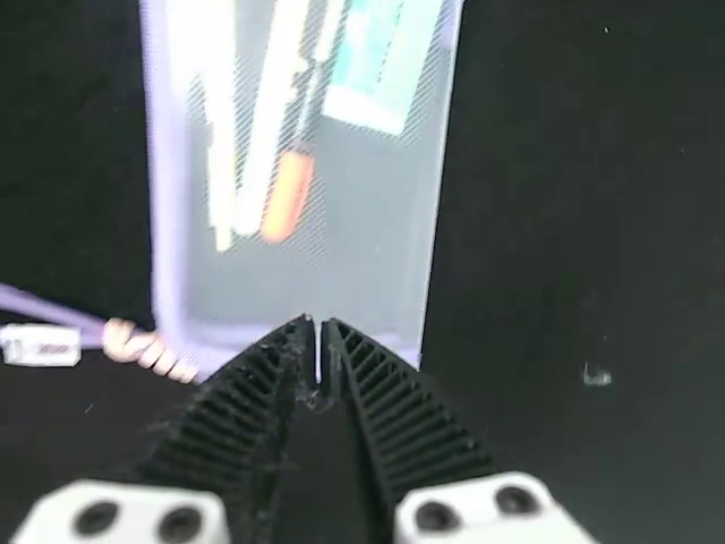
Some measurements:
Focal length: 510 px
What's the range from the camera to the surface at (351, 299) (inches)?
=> 10.3 inches
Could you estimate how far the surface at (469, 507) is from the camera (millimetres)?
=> 76 millimetres
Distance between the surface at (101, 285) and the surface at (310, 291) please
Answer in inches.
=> 3.8 inches
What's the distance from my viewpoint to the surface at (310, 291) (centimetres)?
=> 25.5 centimetres
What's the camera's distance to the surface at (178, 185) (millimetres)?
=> 227 millimetres
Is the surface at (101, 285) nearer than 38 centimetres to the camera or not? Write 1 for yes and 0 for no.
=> 1
